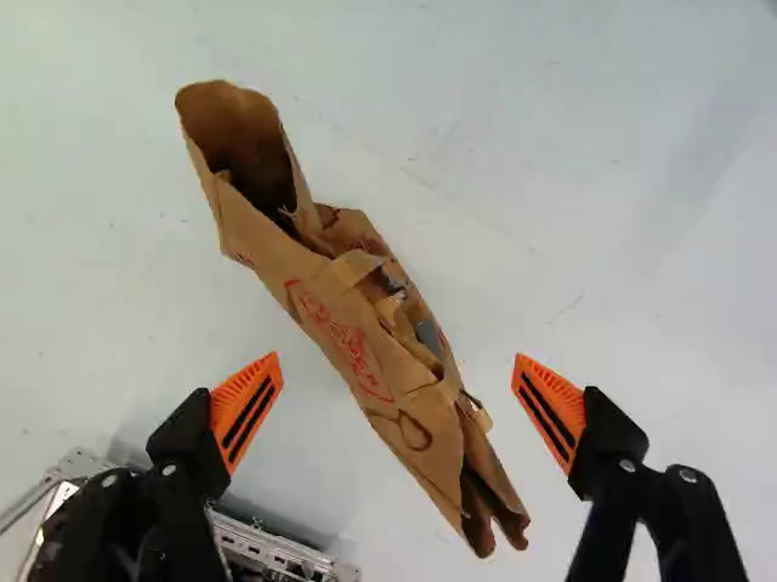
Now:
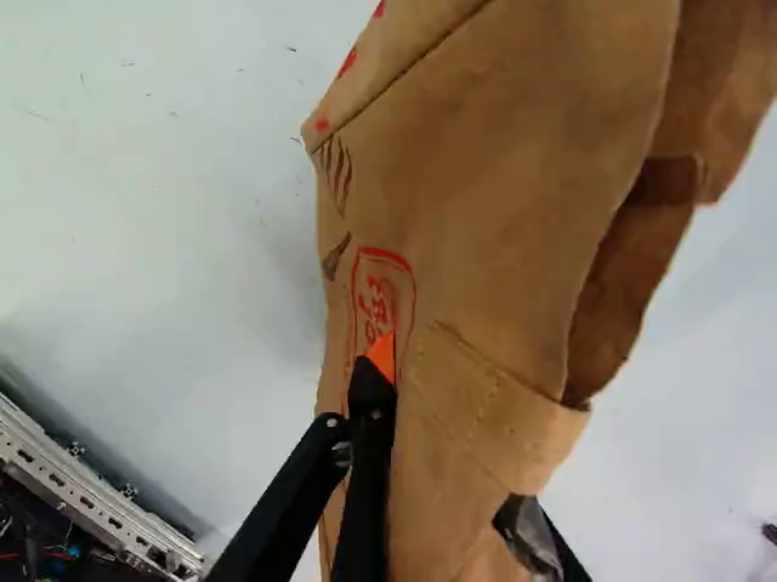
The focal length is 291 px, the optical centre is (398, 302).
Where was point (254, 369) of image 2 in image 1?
[314, 392]
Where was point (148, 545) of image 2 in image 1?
[284, 561]
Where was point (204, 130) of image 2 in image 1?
[209, 224]
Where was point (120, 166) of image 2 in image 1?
[163, 275]
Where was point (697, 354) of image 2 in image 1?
[716, 235]
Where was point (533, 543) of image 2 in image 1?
moved
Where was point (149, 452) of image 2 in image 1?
[261, 487]
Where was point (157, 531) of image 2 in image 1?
[287, 548]
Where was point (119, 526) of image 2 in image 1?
[257, 552]
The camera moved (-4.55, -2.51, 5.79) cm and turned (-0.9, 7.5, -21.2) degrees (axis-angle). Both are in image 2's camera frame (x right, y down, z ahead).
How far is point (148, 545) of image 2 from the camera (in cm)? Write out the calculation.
In image 1: (284, 561)
Lens distortion: too large to triangulate
Estimated depth ≈ 42.9 cm
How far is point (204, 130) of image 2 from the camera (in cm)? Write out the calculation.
In image 1: (209, 224)
Lens distortion: small
With the camera's turn undone = (209, 224) rotated by (0.9, -7.5, 21.2) degrees = (197, 135)
Shift in x = 197 − 204 = -7 px, too small to triangulate
Estimated depth ≈ 35.3 cm
